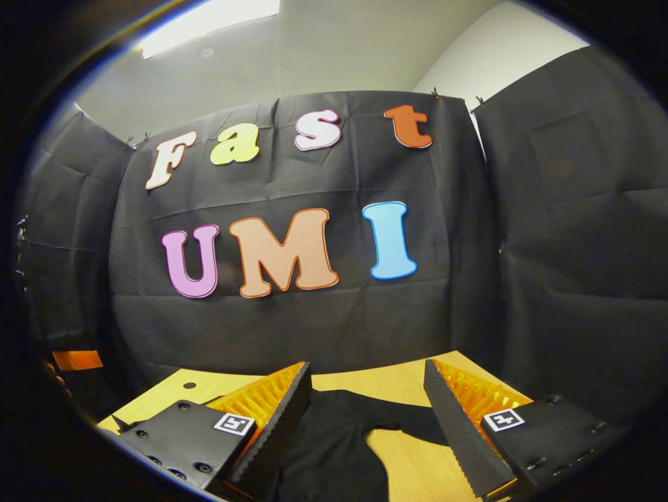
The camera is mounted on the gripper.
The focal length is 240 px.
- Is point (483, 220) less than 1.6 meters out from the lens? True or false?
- true
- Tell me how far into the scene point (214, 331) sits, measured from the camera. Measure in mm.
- 767 millimeters
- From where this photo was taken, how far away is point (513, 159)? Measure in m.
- 0.75 meters
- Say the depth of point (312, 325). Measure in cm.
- 78 centimeters
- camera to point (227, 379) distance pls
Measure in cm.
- 66 centimeters
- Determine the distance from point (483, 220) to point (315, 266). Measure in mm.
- 697 millimeters
